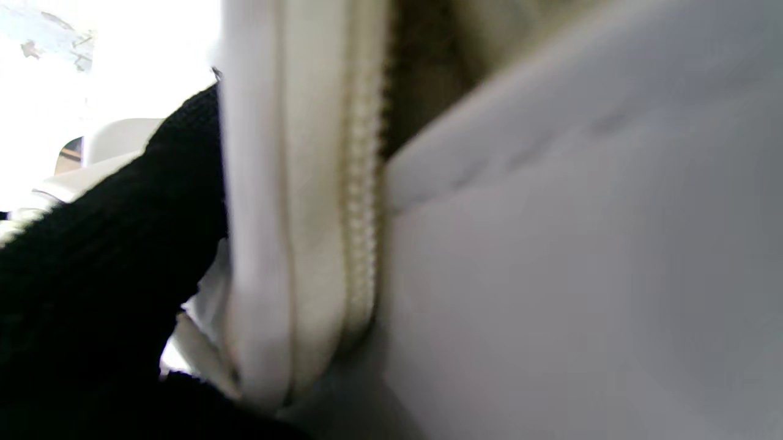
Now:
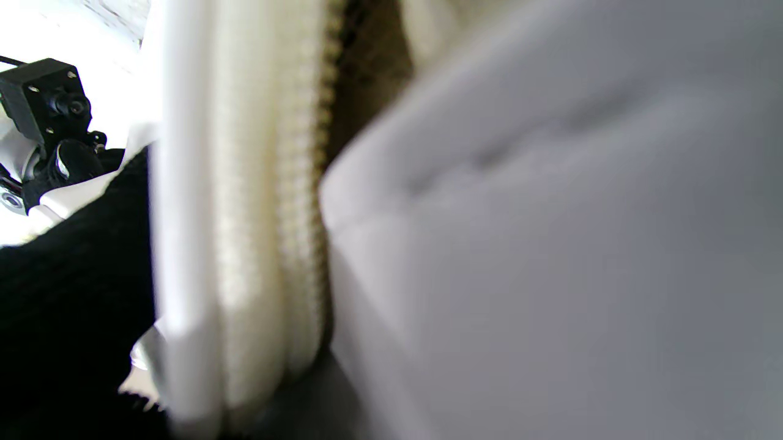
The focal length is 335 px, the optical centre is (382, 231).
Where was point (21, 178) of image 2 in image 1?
out of view
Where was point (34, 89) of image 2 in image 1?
out of view
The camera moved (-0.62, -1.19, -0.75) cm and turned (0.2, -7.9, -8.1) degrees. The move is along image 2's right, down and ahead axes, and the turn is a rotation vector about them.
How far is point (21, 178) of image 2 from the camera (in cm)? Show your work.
In image 1: out of view, so can't triangulate
Depth: about 21.2 cm
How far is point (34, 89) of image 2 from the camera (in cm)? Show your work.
In image 1: out of view, so can't triangulate
Depth: about 18.7 cm
